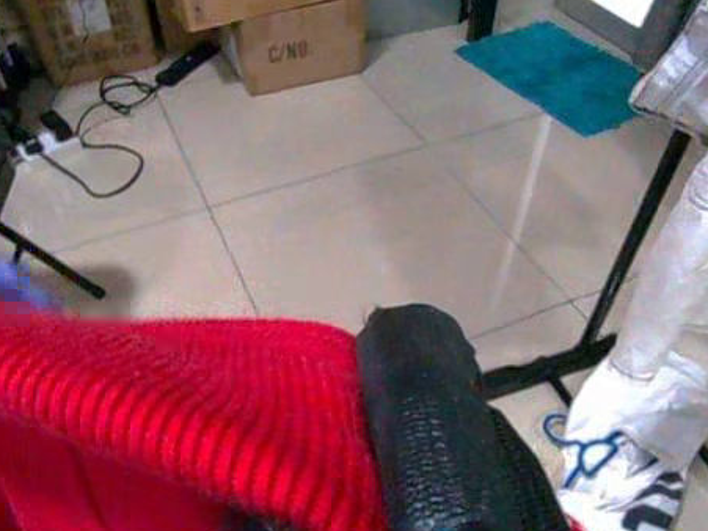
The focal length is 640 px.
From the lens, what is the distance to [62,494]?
10.2 centimetres

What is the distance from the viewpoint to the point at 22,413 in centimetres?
6.1

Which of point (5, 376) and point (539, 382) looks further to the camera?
point (539, 382)

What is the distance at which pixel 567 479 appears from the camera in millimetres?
931

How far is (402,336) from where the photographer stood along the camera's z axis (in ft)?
0.239

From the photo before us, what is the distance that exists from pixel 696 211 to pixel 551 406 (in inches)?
22.98

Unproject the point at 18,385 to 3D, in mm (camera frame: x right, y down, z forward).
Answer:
(-33, 12, 60)

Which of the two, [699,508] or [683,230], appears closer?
[683,230]

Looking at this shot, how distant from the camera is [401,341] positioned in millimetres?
72

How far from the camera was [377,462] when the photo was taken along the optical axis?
63 millimetres

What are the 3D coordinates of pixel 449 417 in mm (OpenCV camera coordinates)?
(10, 15, 63)

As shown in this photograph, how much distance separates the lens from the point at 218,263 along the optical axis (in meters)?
1.259

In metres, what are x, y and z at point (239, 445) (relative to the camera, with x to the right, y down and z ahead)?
(-0.011, 0.017, 0.058)

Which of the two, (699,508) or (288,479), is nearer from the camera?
(288,479)

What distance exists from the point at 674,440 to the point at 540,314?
0.336m

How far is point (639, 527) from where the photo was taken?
882 mm

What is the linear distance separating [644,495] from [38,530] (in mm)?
979

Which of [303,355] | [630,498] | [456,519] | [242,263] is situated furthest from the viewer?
[242,263]

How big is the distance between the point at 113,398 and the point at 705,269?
0.607 metres

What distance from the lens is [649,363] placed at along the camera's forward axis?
25.04 inches

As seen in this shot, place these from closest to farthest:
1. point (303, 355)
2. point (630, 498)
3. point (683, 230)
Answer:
point (303, 355) < point (683, 230) < point (630, 498)

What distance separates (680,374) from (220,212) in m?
0.926

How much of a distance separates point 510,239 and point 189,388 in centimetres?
136.0
